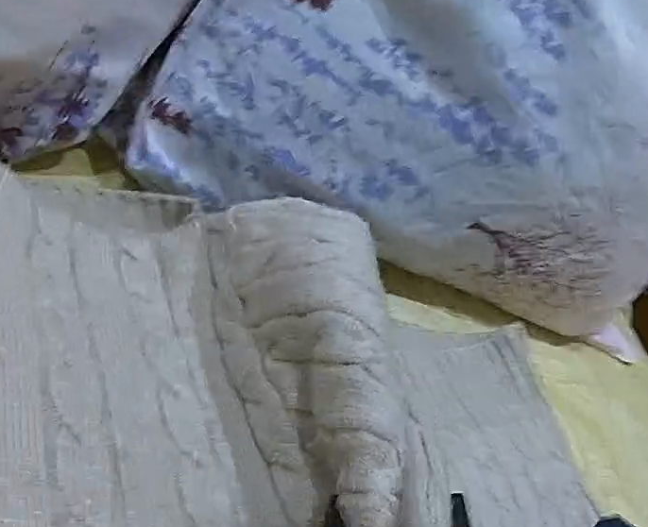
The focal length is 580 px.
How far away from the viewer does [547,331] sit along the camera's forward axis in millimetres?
410

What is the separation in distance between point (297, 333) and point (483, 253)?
18.2 cm

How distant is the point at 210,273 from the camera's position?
0.156m

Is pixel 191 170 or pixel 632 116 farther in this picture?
pixel 632 116

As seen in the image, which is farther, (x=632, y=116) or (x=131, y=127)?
(x=632, y=116)

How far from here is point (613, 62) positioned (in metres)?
0.242

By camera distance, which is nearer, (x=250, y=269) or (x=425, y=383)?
(x=250, y=269)

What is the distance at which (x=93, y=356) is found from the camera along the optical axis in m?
0.128

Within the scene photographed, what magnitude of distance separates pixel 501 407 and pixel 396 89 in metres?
0.145

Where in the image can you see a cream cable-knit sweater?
[26, 415]

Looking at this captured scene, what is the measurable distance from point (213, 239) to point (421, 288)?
0.614 feet

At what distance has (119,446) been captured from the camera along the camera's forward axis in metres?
0.115

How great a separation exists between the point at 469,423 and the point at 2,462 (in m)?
0.182

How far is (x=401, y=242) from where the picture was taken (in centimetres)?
27.3

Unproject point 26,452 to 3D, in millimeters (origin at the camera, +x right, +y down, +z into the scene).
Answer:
(-62, 35, 104)

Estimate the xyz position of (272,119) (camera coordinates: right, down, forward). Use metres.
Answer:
(-0.020, -0.055, 0.216)

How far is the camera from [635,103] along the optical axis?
0.258m

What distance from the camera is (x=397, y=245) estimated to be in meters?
0.274
